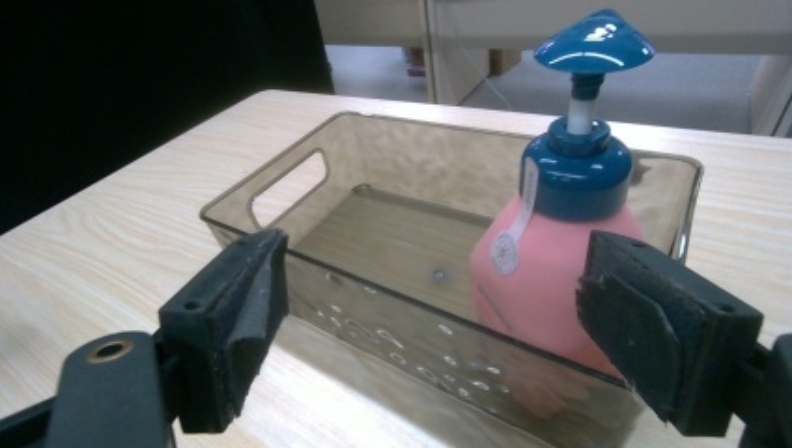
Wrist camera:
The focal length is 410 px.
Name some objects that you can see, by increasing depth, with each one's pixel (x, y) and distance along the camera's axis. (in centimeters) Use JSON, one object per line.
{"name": "pink soap dispenser bottle", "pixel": [527, 267], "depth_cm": 15.4}
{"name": "translucent brown plastic tray", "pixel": [383, 217], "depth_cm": 34.9}

